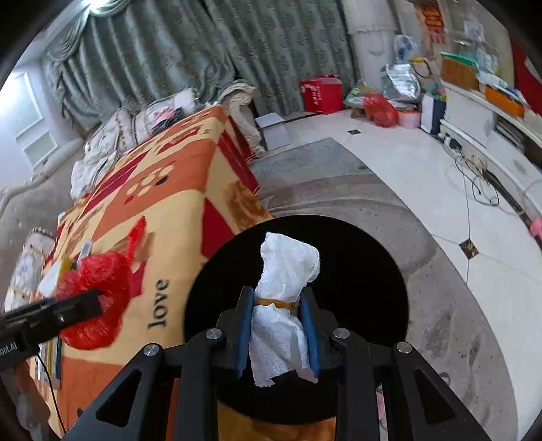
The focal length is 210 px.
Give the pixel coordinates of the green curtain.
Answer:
(210,51)

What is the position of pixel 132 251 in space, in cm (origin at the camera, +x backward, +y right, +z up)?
(-26.1, -20.9, -1.6)

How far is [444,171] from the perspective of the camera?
0.839 meters

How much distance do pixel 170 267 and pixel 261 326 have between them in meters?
0.163

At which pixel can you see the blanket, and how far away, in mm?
(159, 305), 183 mm

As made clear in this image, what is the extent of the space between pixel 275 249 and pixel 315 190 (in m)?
0.924

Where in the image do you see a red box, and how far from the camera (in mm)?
[321,93], 1509 mm

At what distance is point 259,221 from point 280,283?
466mm

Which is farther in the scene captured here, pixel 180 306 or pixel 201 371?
pixel 180 306

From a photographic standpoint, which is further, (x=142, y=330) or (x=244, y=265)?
(x=244, y=265)

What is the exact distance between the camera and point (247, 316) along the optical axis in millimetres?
94

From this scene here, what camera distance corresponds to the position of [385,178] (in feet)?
2.999

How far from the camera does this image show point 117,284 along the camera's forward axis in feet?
0.680

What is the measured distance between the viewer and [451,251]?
0.583 metres

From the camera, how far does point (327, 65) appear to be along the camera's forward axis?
1517 mm

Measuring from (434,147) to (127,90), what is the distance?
2572mm

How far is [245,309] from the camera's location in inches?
3.84

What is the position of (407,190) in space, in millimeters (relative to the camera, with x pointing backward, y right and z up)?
(-830, 645, 241)

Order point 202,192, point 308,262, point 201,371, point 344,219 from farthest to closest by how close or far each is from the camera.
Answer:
point 344,219
point 202,192
point 308,262
point 201,371

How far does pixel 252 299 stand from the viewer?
10.8 centimetres
